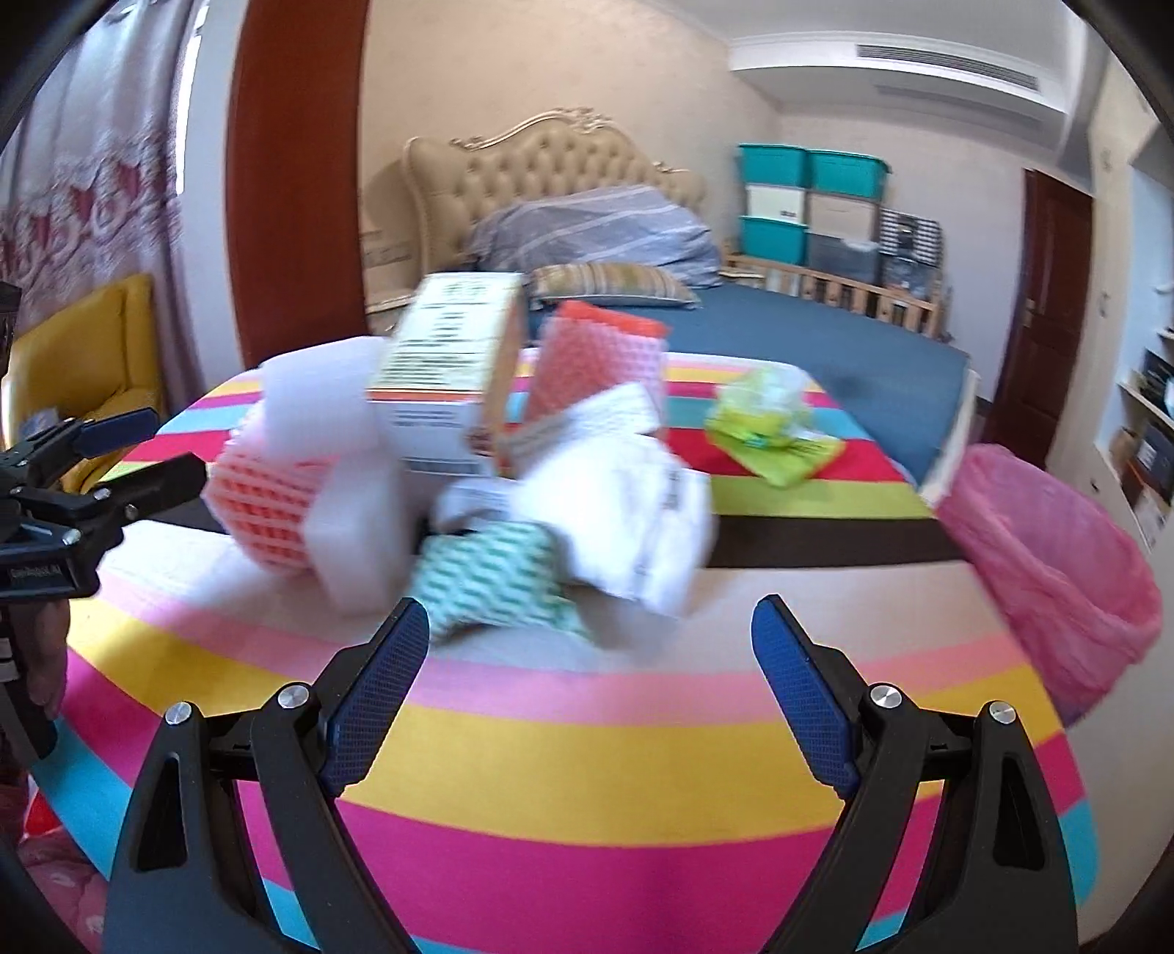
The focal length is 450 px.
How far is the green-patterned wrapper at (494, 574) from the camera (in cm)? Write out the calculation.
True size ~ 4.1 cm
Opposite edges: (493, 522), (496, 627)
Size in the image = sqrt((496 - 493)**2 + (627 - 522)**2) = 105 px
Depth = focal length * true size / size in the image = 450 * 4.1 / 105 = 17.6 cm
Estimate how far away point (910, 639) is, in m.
0.17
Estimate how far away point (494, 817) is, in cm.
11.3
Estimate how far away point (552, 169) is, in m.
1.90
